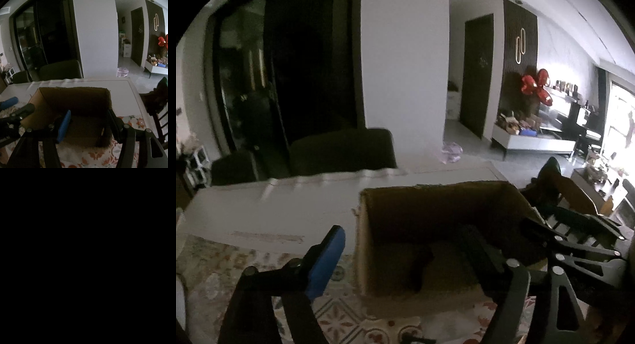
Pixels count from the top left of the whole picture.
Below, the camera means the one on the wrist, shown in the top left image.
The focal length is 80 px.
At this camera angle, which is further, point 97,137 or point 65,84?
point 65,84

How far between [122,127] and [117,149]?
8.28 inches

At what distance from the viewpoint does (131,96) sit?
349 mm

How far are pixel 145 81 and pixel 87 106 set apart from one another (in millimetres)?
1920

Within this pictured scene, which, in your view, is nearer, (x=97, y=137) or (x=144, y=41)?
(x=97, y=137)

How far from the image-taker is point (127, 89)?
39.0 cm

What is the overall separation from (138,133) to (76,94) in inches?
7.35

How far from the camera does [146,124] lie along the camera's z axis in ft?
0.70

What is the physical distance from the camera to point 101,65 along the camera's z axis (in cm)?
126.4

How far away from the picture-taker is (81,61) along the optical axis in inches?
49.48

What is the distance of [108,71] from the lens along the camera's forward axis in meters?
1.31

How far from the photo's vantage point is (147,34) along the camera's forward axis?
4.325ft

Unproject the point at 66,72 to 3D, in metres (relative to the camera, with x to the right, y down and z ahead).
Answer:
(-0.131, -0.085, 0.583)

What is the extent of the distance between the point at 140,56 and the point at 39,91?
111.35 inches

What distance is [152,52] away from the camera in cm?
148.2

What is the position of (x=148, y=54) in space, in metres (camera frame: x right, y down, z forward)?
(1.759, -0.875, 1.553)

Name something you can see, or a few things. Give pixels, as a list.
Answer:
- wooden chair (165, 110)

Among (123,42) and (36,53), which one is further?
(123,42)
